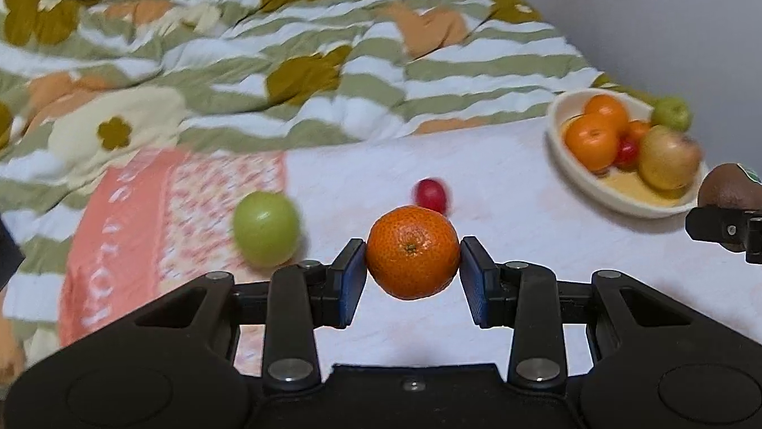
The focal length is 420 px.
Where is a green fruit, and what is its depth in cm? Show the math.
Location: (267, 219)
Edge pixels: (266, 191), (266, 268)
Span in the image = 268 - 191 = 77 px
Real span ≈ 5.5 cm
Depth = focal length * real span / span in the image = 420 * 5.5 / 77 = 30.0 cm
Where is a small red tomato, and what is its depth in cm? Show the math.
Location: (429, 194)
Edge pixels: (415, 188), (447, 199)
Span in the image = sqrt((447 - 415)^2 + (199 - 188)^2) = 34 px
Real span ≈ 2.9 cm
Depth = focal length * real span / span in the image = 420 * 2.9 / 34 = 35.8 cm
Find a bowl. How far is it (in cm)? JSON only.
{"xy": [567, 105], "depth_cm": 46.2}
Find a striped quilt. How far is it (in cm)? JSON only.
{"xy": [232, 61], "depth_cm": 79.4}
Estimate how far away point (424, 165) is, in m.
0.401
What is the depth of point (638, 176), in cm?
41.7
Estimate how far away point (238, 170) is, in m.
0.364
